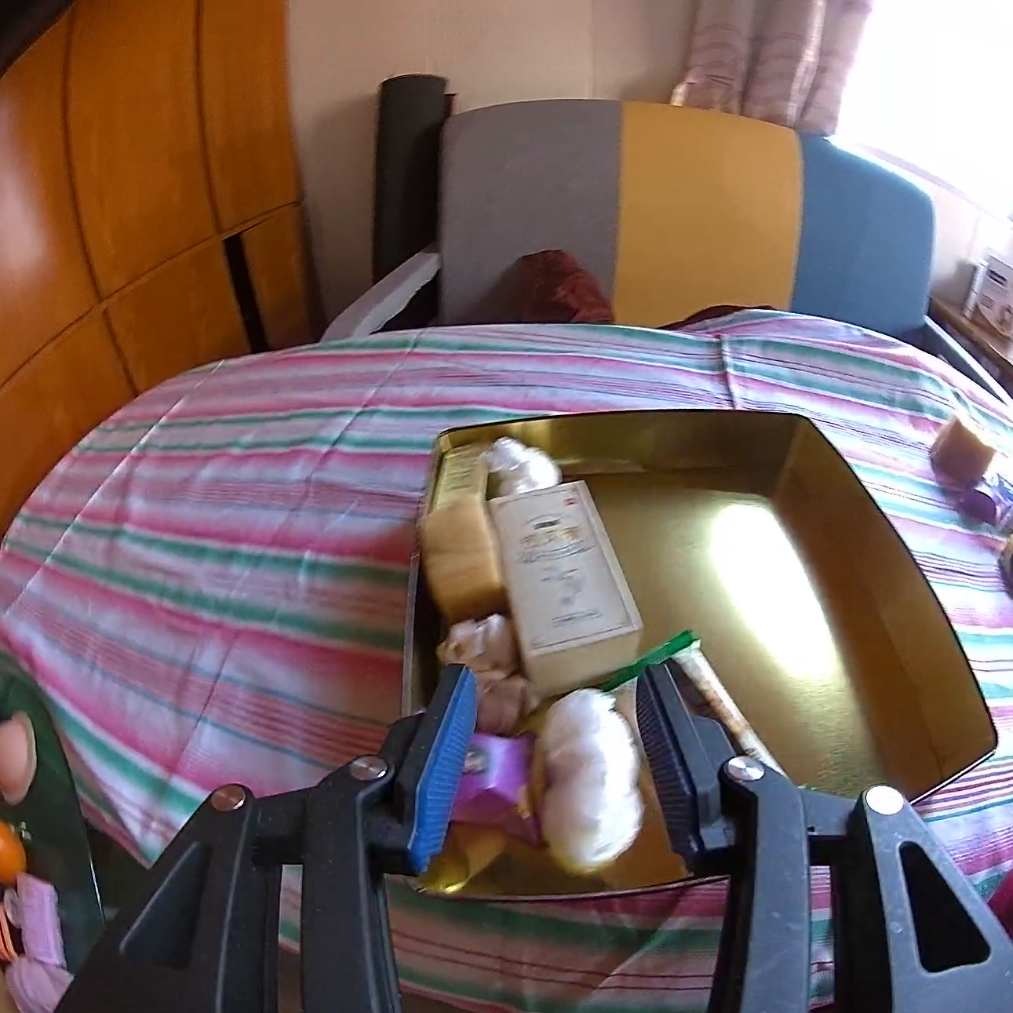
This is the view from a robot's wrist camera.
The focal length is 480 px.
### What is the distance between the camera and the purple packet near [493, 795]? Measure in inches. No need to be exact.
7 inches

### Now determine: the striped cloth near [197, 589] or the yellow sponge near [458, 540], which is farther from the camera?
the striped cloth

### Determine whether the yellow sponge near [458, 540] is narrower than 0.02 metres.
no

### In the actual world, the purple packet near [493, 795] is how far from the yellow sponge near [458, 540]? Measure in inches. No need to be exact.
5 inches

